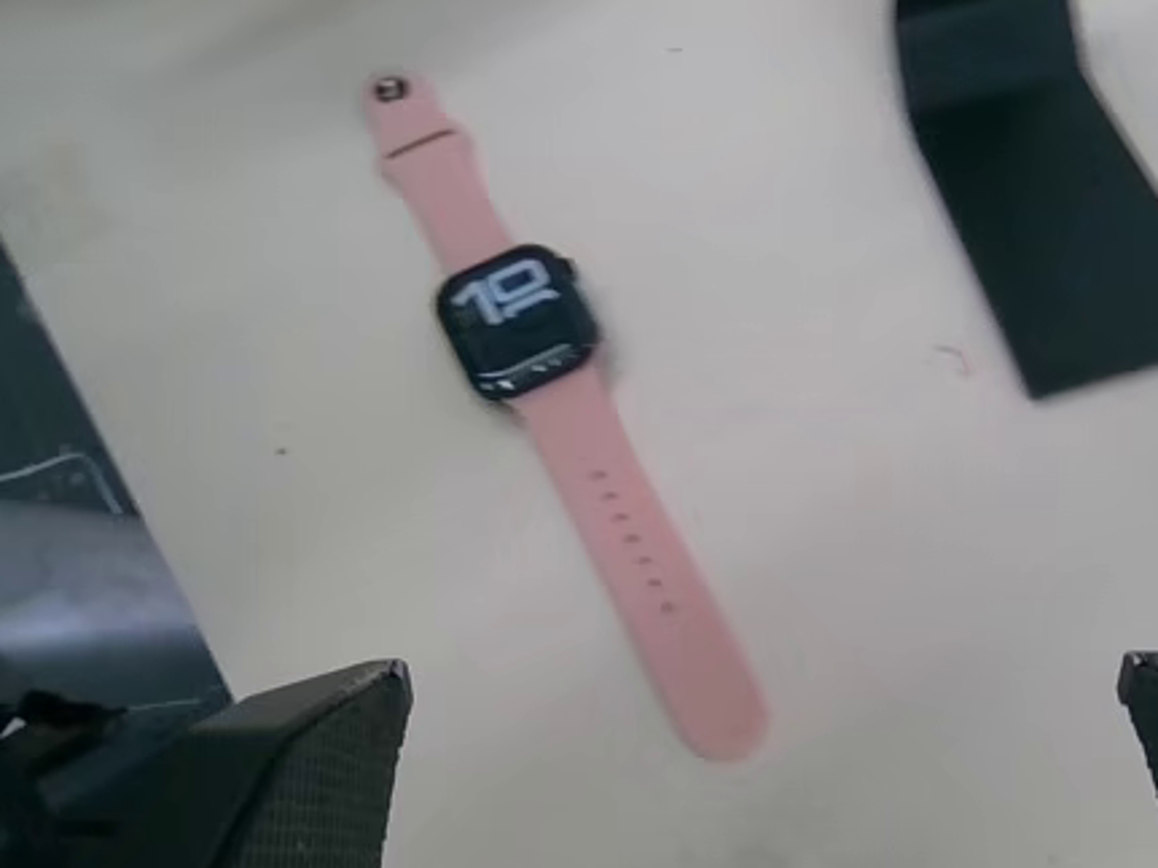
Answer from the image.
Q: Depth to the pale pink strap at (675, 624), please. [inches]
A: 9.4 in
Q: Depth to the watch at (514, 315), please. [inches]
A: 10.5 in
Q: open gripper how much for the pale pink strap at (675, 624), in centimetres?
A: 2.0 cm
